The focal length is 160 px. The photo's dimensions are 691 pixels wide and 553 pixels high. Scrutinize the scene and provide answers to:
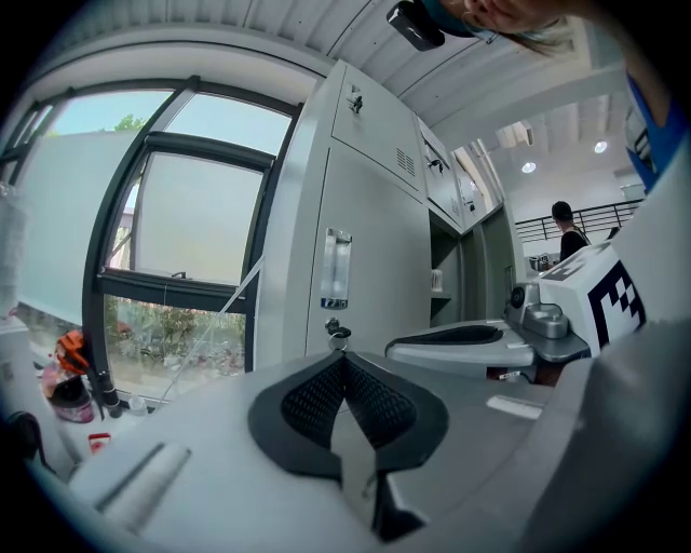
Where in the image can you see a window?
[172, 250]

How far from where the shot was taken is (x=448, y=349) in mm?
90

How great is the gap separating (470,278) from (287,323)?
0.584 metres

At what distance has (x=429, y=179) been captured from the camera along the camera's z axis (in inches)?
16.32

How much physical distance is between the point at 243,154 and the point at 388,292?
113.3cm

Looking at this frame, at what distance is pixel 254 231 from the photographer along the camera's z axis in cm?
81.5

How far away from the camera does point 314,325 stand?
0.199 metres

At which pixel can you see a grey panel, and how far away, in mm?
(478, 269), 415 mm

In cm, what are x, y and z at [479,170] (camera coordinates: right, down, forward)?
(452.0, -349.8, 401.7)

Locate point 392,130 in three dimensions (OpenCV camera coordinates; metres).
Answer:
(0.127, -0.390, 0.349)

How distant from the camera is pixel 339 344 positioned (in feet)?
0.659

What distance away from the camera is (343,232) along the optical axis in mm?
234

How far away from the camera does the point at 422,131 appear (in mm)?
458

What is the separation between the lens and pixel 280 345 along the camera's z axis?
0.595 feet

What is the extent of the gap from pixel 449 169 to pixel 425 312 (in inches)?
25.03

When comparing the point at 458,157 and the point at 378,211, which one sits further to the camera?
the point at 458,157

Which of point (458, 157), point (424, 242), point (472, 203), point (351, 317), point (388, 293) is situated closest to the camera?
point (351, 317)

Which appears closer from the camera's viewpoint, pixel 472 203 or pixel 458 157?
pixel 472 203

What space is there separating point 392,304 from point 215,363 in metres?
1.127
